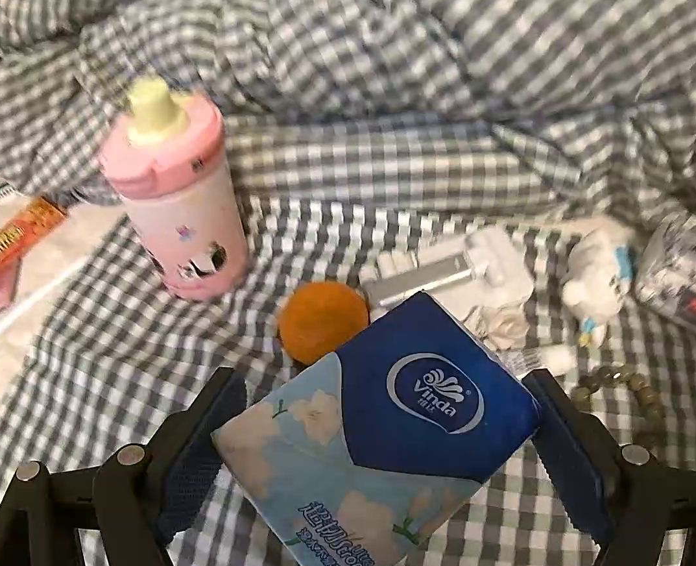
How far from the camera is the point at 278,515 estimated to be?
79 millimetres

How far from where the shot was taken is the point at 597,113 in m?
0.260

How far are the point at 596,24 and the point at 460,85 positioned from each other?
108 mm

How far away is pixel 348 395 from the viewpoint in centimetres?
9.3

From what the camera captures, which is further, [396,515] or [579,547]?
[579,547]

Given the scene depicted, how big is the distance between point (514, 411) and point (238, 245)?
0.250 m

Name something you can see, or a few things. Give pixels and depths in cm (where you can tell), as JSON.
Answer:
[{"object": "white plush toy", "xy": [599, 276], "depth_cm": 22.3}, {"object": "pink panda cup", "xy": [177, 198], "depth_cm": 22.4}, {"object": "blue Vinda tissue pack", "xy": [390, 438], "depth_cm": 8.8}, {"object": "bead bracelet", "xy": [623, 394]}, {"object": "red packet", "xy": [17, 230]}, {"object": "rumpled checked duvet", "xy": [462, 69], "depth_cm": 23.1}]

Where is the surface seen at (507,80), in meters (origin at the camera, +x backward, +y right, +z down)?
(-0.226, 0.104, -0.135)

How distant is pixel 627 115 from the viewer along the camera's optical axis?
0.821 feet

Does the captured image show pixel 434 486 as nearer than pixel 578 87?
Yes

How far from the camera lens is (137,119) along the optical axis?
20.0cm

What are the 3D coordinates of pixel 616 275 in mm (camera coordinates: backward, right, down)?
(-223, 178, -3)

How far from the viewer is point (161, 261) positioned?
0.876 feet

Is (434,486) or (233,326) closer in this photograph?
(434,486)

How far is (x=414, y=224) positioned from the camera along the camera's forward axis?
31.7 centimetres

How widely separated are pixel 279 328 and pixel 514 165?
0.718 ft

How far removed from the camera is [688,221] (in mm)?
260

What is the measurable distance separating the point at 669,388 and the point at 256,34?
0.399 m
